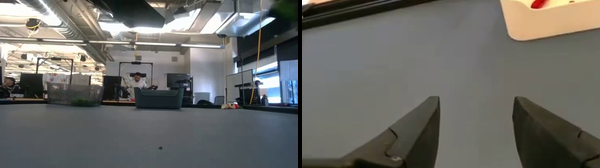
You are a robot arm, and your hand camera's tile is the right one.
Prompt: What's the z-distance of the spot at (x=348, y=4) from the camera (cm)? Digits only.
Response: 57.4

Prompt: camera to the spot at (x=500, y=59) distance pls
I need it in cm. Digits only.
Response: 36.9

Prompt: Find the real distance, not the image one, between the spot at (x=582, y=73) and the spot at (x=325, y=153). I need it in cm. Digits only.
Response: 34.2

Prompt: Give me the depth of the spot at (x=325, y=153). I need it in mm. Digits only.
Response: 340

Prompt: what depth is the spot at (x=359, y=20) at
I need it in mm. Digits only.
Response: 533

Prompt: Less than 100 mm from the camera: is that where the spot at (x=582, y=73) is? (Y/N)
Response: N

